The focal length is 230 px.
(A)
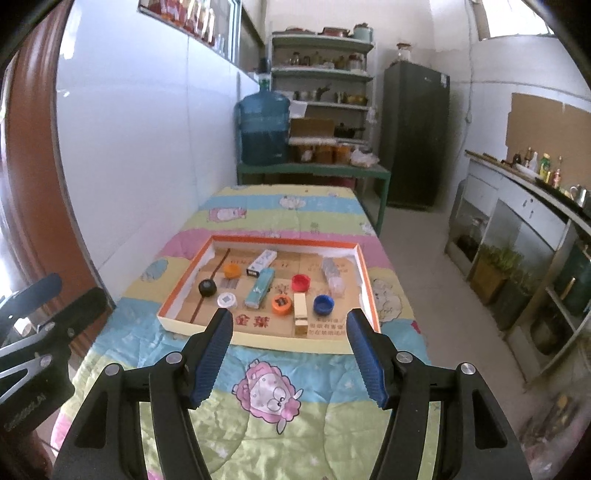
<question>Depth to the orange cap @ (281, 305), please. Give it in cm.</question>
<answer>32.1 cm</answer>
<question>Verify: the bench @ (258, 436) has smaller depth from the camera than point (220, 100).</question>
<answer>Yep</answer>
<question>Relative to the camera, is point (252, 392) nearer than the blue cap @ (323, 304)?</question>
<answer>Yep</answer>
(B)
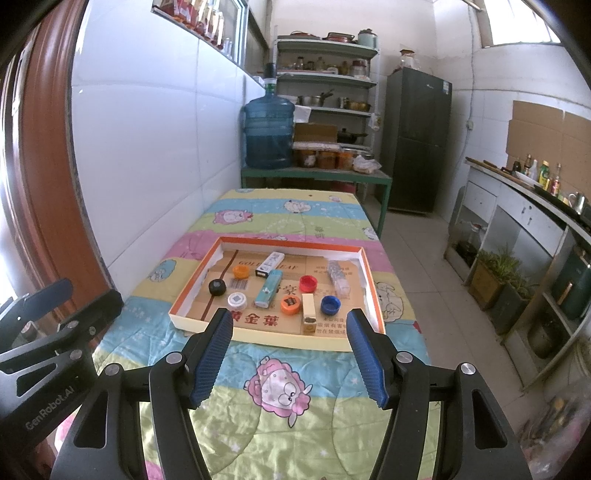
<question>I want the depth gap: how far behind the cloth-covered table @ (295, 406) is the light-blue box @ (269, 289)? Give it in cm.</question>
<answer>14.5 cm</answer>
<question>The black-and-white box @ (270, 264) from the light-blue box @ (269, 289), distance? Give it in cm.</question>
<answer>6.6 cm</answer>
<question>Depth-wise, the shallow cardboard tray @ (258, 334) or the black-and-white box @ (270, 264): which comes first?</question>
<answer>The shallow cardboard tray</answer>
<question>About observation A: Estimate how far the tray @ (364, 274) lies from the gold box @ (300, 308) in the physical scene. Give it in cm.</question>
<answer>12.9 cm</answer>
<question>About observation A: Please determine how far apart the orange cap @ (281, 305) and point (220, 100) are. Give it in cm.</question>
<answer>85.5 cm</answer>
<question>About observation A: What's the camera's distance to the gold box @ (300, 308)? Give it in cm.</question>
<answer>30.8 cm</answer>
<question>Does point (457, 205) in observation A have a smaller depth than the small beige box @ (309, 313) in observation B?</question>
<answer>Nope</answer>
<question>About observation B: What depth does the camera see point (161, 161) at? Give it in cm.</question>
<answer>41.7 cm</answer>
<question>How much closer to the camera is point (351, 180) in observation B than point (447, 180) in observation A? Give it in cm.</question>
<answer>75.2 cm</answer>
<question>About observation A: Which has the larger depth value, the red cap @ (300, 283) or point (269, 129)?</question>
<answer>Point (269, 129)</answer>
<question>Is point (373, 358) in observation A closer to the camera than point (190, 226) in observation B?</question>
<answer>Yep</answer>
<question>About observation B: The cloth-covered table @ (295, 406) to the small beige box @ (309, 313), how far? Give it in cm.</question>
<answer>13.5 cm</answer>
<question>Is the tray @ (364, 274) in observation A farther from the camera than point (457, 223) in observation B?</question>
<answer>Nope</answer>
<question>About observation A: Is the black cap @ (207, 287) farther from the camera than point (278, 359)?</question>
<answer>Yep</answer>
